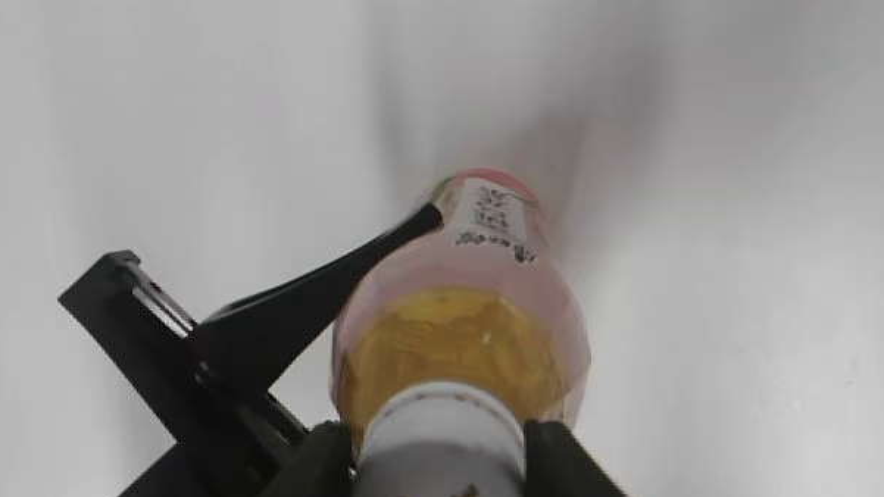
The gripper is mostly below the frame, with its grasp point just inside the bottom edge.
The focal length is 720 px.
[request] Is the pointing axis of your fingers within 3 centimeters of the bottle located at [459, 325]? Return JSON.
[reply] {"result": true}
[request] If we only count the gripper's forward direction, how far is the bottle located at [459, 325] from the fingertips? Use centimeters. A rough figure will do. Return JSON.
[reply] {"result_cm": 2}
